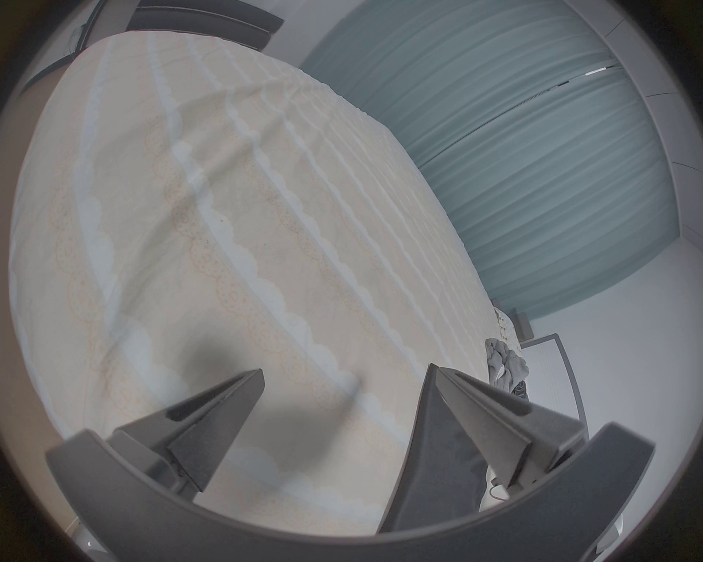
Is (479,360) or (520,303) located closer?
(479,360)

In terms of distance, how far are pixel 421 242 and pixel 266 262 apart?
0.347 m

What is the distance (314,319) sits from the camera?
0.134m

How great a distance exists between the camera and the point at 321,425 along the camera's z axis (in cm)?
10.3

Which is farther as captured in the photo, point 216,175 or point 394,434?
point 394,434

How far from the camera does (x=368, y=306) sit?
0.182 meters

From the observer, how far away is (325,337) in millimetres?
135

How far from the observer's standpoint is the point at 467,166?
1107 millimetres

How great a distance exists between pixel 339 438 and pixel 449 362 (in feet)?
0.786

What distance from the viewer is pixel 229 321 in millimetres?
93

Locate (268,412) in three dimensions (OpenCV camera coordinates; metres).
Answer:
(-0.045, 0.072, 0.086)

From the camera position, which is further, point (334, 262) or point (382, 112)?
point (382, 112)

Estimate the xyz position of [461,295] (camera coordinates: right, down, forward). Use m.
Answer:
(0.312, 0.041, 0.491)

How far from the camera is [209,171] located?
109 mm

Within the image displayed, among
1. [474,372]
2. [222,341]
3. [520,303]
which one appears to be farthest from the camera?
[520,303]

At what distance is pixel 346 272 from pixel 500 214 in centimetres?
156.1

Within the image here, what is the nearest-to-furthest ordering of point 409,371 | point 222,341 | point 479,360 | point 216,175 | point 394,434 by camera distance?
point 222,341 → point 216,175 → point 394,434 → point 409,371 → point 479,360

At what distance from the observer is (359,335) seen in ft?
0.522

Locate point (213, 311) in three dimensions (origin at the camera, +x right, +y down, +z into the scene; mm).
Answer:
(-75, 16, 89)

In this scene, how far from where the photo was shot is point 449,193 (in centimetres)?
125.6

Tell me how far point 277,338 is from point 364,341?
0.078m

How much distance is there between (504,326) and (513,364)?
0.796m

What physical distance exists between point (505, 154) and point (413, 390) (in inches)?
63.71
